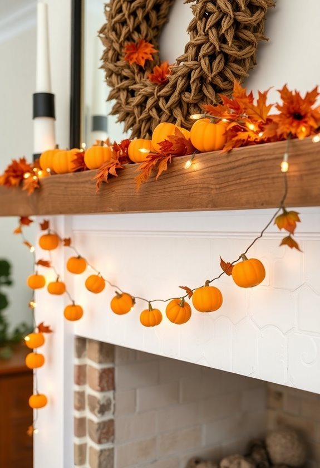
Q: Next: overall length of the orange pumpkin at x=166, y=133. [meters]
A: about 0.07 metres
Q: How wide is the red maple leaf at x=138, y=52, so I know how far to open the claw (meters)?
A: about 0.07 metres
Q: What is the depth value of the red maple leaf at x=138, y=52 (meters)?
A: about 2.01 metres
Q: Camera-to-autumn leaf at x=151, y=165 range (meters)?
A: about 1.66 metres
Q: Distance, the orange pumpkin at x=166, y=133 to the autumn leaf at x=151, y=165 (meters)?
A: about 0.10 metres
